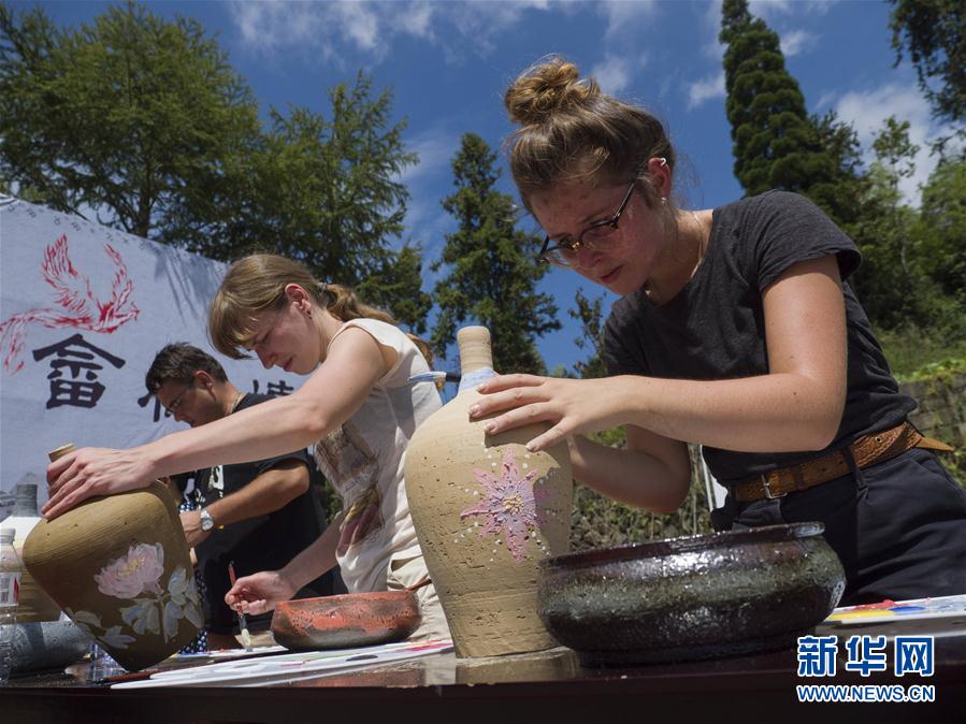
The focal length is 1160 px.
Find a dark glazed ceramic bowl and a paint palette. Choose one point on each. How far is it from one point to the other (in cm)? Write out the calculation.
Dark glazed ceramic bowl: pixel (692, 594), depth ≈ 104.0 cm
Paint palette: pixel (289, 666), depth ≈ 134.5 cm
Difference across the image ≈ 43.6 cm
Depth difference = 134.5 − 104.0 = 30.5 cm
Straight-line distance = √(difference across the image² + depth difference²) = √(43.6² + 30.5²) = 53.2 cm
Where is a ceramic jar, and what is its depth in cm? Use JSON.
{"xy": [486, 513], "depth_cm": 128.1}
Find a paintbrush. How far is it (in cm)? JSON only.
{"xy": [241, 614], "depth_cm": 187.9}
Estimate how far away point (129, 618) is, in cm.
159.1
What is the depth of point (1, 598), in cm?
169.3
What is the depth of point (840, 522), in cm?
151.3
